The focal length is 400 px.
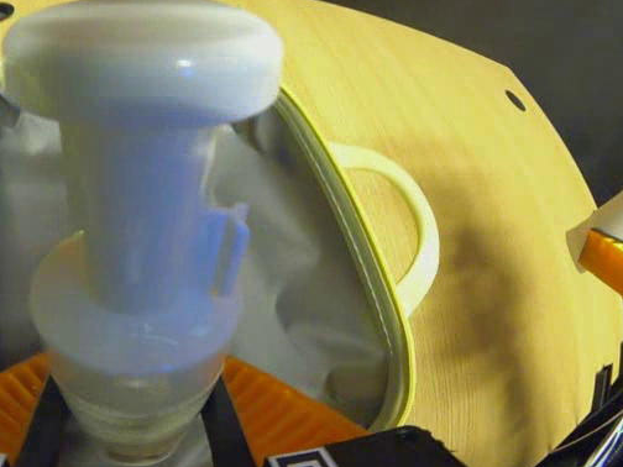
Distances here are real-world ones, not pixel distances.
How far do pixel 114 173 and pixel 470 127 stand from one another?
538 millimetres

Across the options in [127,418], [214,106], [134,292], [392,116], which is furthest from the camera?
[392,116]

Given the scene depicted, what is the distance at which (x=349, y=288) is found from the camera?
217mm

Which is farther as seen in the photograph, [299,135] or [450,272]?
[450,272]

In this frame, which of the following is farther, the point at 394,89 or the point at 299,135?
the point at 394,89

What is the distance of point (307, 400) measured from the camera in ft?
0.380

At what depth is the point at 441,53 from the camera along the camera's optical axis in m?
0.607

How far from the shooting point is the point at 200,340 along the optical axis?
0.084m

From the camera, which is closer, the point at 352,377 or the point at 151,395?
the point at 151,395

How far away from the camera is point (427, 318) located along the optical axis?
1.013ft

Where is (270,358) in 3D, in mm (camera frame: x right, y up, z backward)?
(-17, -77, -207)

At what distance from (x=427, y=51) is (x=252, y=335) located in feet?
1.932

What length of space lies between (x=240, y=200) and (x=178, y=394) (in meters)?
0.170

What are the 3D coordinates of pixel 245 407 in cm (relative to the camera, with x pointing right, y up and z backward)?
(-1.4, -5.9, -10.8)

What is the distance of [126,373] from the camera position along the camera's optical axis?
0.074 m

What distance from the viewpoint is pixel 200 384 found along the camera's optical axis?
0.314 feet

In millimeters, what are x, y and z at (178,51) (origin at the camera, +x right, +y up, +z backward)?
(-15, 27, -44)

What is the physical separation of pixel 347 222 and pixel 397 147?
0.207 meters

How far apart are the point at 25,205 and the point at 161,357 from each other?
18.0 centimetres

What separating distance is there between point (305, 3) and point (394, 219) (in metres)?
0.401

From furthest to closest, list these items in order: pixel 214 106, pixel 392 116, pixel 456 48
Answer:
pixel 456 48 → pixel 392 116 → pixel 214 106

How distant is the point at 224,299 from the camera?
0.300ft

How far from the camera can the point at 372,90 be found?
0.435 meters
